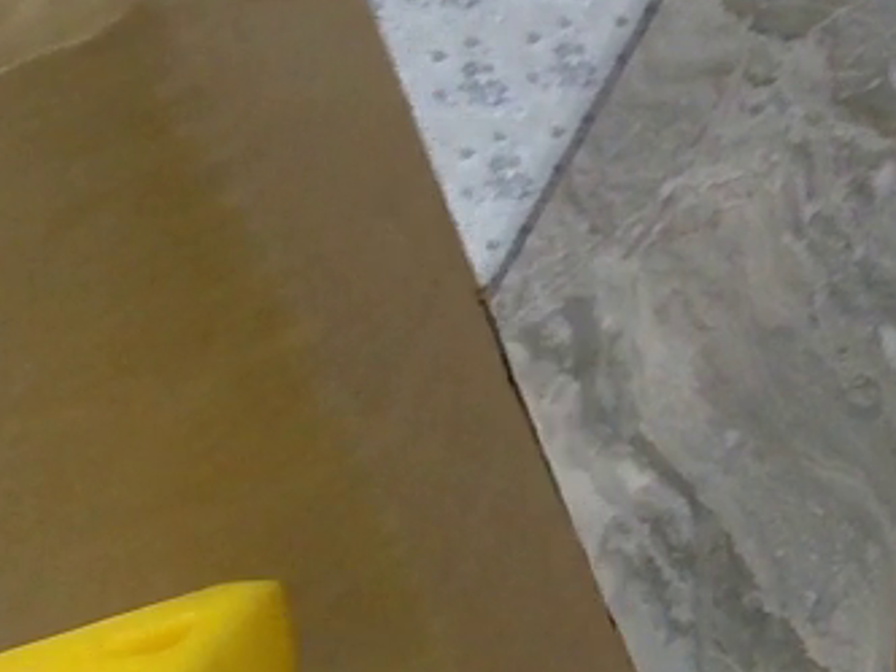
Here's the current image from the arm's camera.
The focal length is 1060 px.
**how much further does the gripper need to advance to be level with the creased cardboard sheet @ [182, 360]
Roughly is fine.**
approximately 1 cm

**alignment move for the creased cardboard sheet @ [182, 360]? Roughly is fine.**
4 cm to the left, 2 cm up

